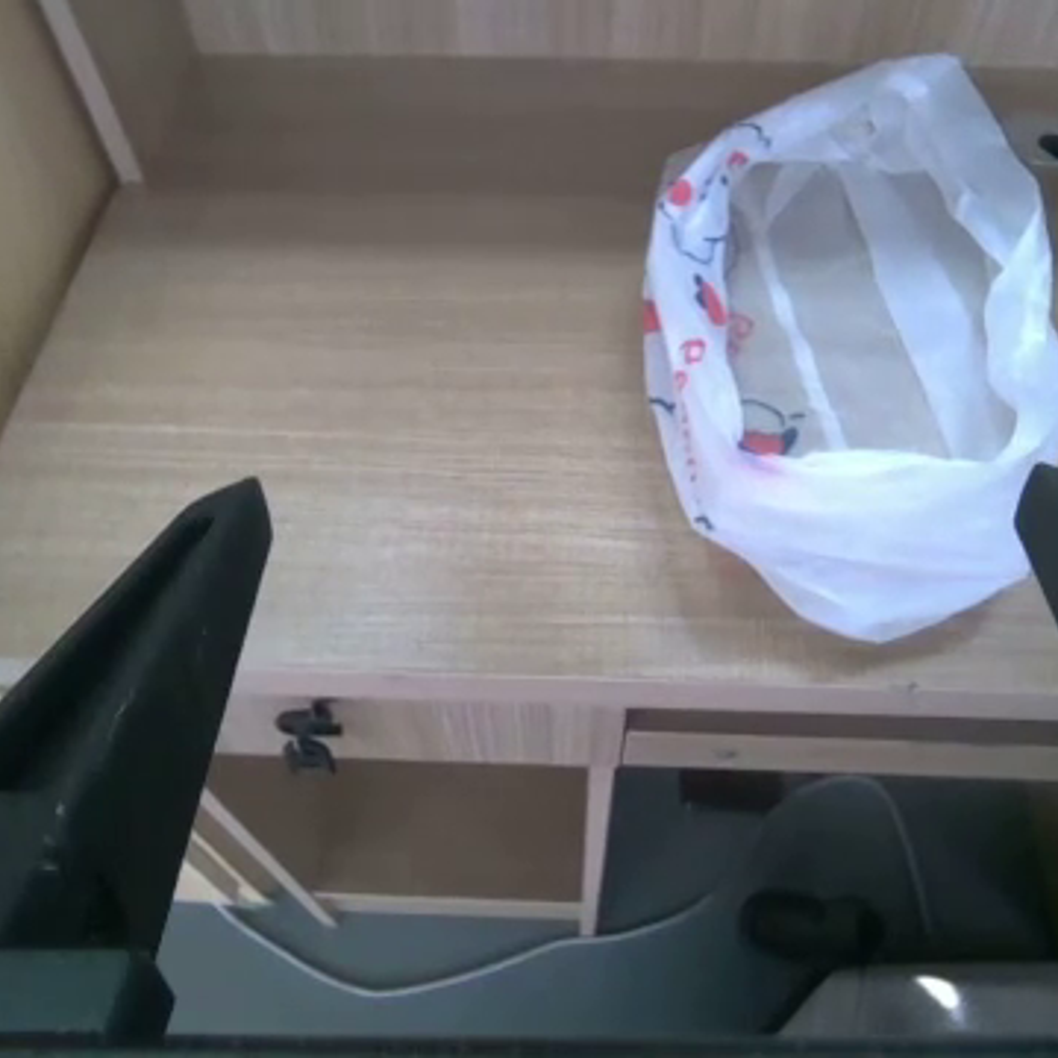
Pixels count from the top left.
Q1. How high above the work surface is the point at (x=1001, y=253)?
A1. approximately 0.031 m

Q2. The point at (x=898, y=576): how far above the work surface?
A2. approximately 0.044 m

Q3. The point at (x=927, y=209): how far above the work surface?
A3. approximately 0.018 m

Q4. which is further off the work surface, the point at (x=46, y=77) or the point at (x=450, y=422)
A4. the point at (x=46, y=77)

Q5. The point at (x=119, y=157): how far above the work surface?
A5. approximately 0.018 m

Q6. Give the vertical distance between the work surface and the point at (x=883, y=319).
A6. approximately 0.000 m

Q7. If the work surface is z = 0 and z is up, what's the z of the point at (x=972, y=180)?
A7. approximately 0.044 m

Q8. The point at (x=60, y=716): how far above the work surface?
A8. approximately 0.292 m

